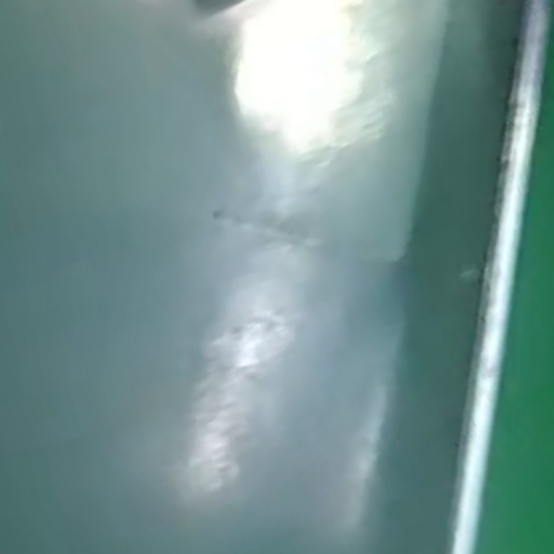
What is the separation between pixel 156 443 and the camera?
0.47 meters

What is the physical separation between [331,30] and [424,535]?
0.26m

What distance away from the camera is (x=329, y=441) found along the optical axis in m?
0.46

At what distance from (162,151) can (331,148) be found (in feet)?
0.28

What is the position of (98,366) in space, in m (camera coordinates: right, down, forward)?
(-0.089, 0.044, 0.483)

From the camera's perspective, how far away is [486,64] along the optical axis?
1.678 feet

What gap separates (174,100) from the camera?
50.1cm

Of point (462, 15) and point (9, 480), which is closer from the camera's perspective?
point (9, 480)

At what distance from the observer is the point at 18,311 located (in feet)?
1.61

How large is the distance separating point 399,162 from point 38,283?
0.19 m

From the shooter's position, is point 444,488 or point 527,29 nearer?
point 444,488

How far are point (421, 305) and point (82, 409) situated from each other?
17.4cm

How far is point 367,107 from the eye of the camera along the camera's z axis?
49.9cm

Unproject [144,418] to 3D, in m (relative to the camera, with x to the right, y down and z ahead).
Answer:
(-0.065, 0.069, 0.478)

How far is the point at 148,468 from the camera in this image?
0.47 metres

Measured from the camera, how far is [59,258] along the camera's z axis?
1.621ft

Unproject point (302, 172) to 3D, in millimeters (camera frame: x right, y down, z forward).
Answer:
(13, -53, 489)

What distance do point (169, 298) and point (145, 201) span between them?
0.170 feet

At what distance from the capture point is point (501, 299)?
1.621 feet

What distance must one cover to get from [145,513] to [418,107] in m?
0.24
